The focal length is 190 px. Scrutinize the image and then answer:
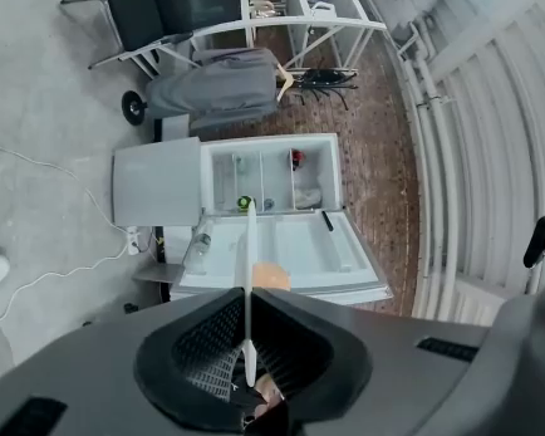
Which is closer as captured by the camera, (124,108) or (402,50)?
(124,108)

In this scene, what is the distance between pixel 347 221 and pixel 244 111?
928 mm

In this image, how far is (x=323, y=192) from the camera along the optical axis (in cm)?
125.2

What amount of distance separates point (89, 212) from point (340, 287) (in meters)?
1.352

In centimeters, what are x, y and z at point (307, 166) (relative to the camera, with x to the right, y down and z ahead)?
(27.7, -40.1, 145.5)

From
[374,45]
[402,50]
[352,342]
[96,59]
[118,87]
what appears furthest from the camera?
[374,45]

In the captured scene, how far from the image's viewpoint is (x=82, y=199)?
77.4cm

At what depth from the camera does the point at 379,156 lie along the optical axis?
5.254 feet

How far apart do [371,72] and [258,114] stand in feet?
4.751

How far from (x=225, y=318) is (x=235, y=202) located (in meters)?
1.136

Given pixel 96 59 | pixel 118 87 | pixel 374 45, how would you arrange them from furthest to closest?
pixel 374 45, pixel 118 87, pixel 96 59

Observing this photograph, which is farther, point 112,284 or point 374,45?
point 374,45

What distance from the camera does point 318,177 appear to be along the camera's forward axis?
51.97 inches

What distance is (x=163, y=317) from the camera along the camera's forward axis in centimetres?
6.5

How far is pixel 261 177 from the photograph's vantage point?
146.3 cm

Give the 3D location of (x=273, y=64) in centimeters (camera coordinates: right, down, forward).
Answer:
(2.9, -100.1, 101.6)

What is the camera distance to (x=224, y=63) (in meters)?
0.971

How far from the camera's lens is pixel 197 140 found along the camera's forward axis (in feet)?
3.157

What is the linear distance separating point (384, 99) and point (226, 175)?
5.691 ft

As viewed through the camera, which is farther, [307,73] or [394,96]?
[394,96]

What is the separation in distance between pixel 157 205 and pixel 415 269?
2.291m

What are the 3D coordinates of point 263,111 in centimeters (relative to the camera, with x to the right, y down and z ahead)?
(-5.1, -70.5, 113.3)

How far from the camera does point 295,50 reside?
1357 millimetres
